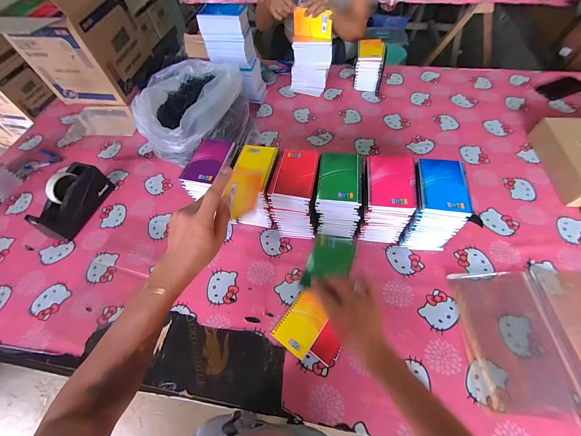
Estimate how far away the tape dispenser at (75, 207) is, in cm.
68.4
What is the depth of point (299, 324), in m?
0.525
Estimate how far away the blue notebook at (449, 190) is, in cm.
50.3
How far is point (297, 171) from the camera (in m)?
0.549
